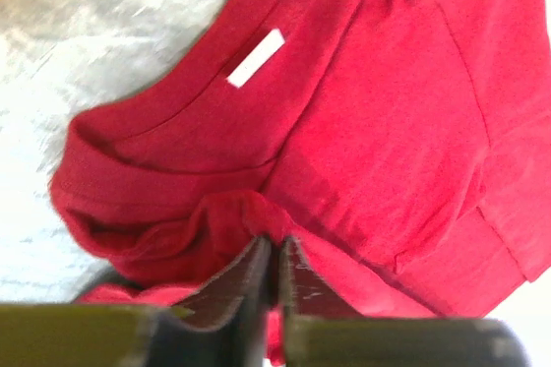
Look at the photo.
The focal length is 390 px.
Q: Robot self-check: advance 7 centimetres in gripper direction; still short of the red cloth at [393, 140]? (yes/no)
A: yes
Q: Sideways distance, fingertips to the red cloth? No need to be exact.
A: About 7 centimetres right.
